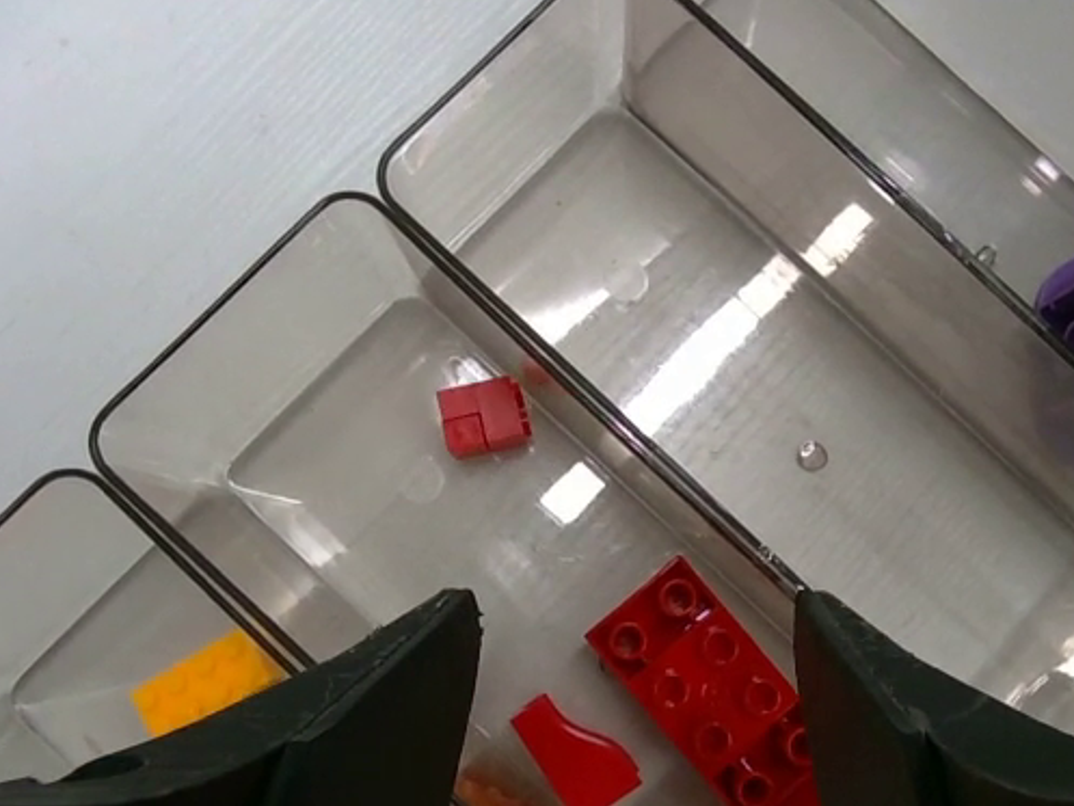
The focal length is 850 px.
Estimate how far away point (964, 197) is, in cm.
24.8
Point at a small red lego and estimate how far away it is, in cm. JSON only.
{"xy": [487, 418], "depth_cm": 21.6}
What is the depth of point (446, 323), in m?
0.23
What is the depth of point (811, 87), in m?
0.25
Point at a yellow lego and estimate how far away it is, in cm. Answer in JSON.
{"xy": [227, 670], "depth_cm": 21.3}
